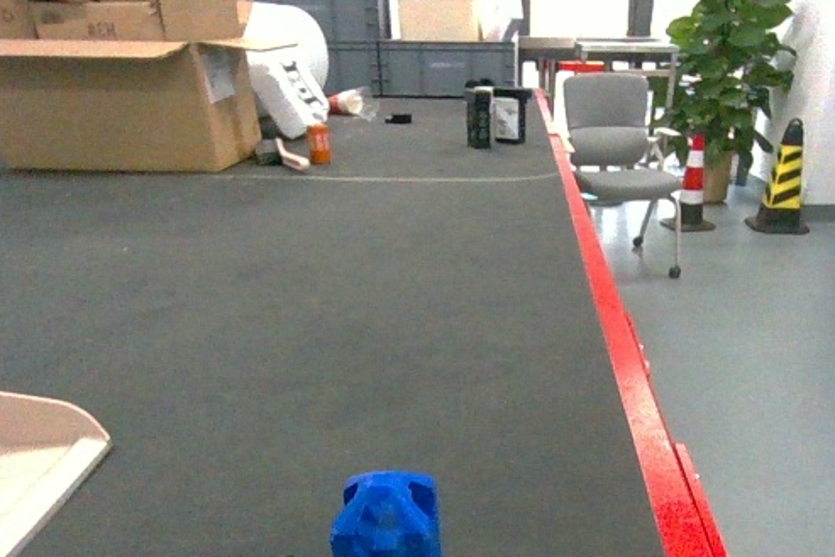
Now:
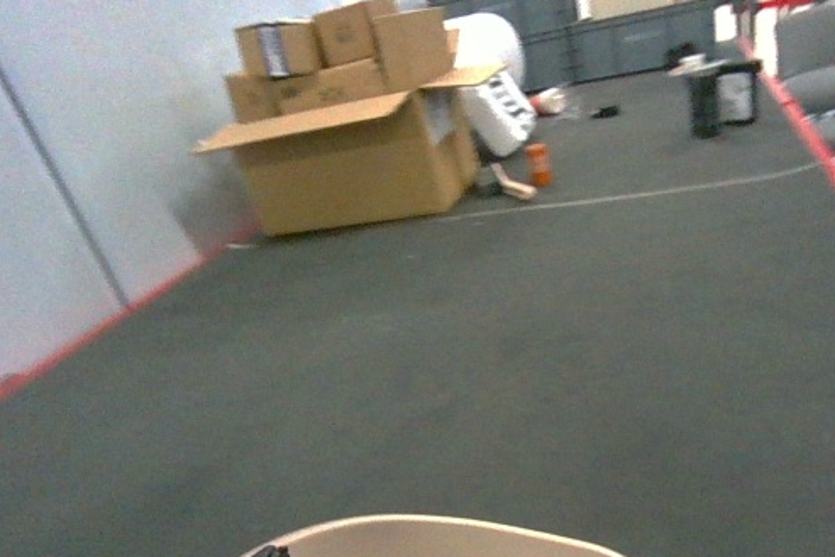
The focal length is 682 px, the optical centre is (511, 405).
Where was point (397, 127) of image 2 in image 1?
[171, 77]
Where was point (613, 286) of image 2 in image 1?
[357, 237]
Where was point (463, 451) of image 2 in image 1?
[175, 337]
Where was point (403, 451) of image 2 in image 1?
[115, 335]
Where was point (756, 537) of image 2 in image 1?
[413, 395]
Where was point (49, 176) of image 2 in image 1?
out of view
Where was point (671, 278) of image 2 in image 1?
[410, 236]
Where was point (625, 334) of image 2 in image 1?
[356, 269]
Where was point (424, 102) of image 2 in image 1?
[203, 58]
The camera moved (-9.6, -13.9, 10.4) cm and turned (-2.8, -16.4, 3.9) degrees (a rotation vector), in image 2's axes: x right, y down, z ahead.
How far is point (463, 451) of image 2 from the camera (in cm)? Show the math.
Match in image 1: (175, 337)
Lens distortion: small
Without the rotation = (175, 337) rotated by (2.8, 16.4, -3.9) degrees = (387, 325)
Parallax in y = 325 - 451 = -126 px
Pixels from centre = 325 - 405 = -80 px
Depth = (focal length · move down - pixels from centre · move ahead) / parallax = (682 · (-13.9) - (-80) · 10.4) / (-126) = (-9479.8 - (-832)) / (-126) = -8647.8 / (-126) = 68.6 cm
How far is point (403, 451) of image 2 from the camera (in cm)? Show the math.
Match in image 1: (115, 335)
Lens distortion: small
Without the rotation = (115, 335) rotated by (2.8, 16.4, -3.9) degrees = (339, 329)
Parallax in y = 329 - 451 = -122 px
Pixels from centre = 329 - 405 = -76 px
Depth = (focal length · move down - pixels from centre · move ahead) / parallax = (682 · (-13.9) - (-76) · 10.4) / (-122) = (-9479.8 - (-790.4)) / (-122) = -8689.4 / (-122) = 71.2 cm
